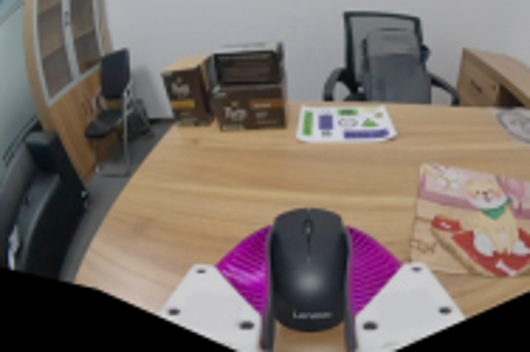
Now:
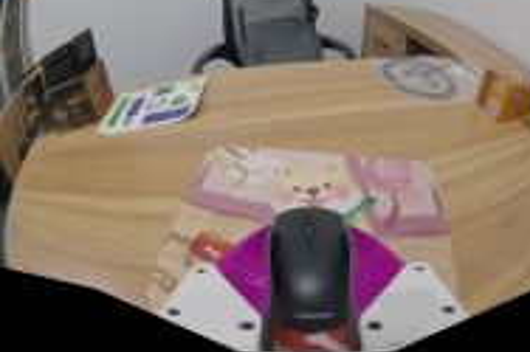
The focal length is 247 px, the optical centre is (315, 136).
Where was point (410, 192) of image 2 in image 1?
[524, 198]
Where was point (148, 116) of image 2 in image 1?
[347, 132]
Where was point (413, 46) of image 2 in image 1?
[503, 93]
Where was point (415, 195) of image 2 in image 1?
[527, 199]
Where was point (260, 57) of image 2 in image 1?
[382, 88]
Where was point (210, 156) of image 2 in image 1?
[422, 169]
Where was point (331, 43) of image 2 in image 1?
[438, 82]
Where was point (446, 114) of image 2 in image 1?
out of view
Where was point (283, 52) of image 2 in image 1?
[401, 85]
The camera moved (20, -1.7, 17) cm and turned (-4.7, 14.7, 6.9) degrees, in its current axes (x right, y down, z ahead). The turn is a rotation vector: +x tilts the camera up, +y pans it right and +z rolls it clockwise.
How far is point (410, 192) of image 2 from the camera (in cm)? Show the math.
Match in image 1: (524, 198)
Lens distortion: too large to triangulate
Depth ≈ 23.3 cm
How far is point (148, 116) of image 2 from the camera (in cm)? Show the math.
Match in image 1: (347, 132)
Lens distortion: too large to triangulate
Depth ≈ 32.4 cm
